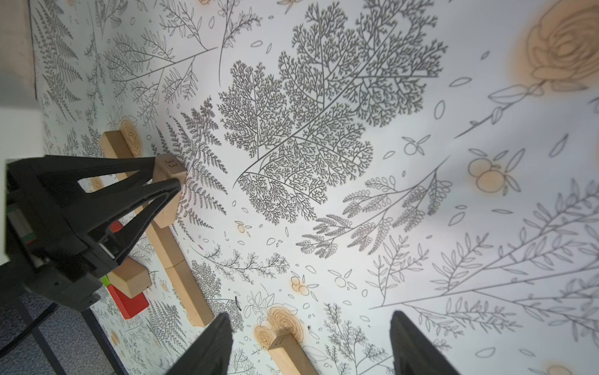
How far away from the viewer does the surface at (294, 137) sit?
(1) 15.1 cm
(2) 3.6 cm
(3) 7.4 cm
(1) 15.1 cm
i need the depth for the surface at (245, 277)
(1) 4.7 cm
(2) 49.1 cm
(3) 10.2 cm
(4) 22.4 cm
(4) 22.4 cm
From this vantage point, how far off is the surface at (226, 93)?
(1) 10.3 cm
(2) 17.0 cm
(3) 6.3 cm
(2) 17.0 cm
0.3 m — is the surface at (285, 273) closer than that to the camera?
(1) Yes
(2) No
(1) Yes
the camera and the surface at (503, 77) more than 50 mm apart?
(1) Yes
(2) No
(1) Yes
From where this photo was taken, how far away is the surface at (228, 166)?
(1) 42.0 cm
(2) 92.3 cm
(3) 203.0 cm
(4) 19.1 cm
(4) 19.1 cm
